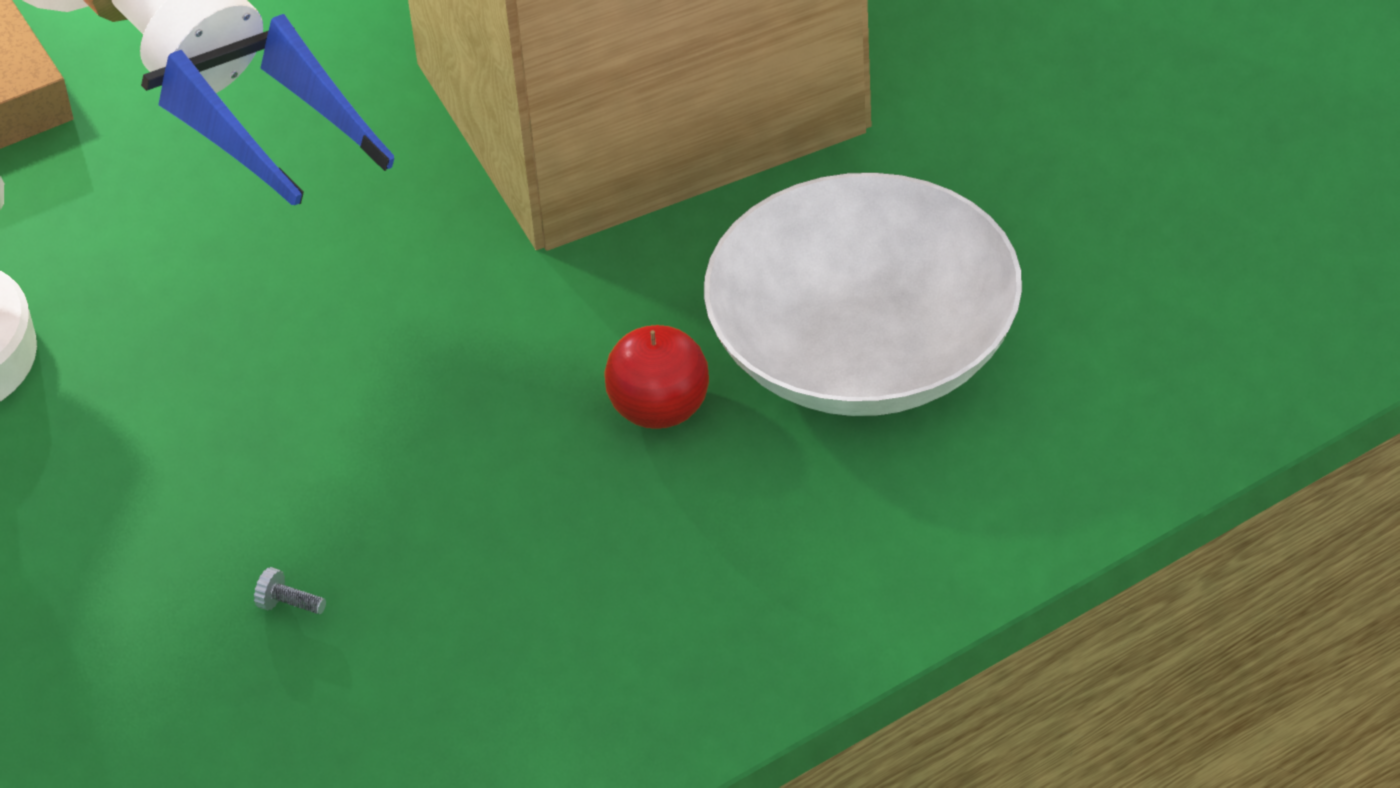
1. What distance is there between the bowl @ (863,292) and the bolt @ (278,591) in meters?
0.41
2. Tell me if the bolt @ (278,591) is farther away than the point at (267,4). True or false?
false
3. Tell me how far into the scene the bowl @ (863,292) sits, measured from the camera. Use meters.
2.39
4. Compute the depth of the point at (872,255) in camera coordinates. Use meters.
2.39
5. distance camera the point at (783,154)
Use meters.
2.47
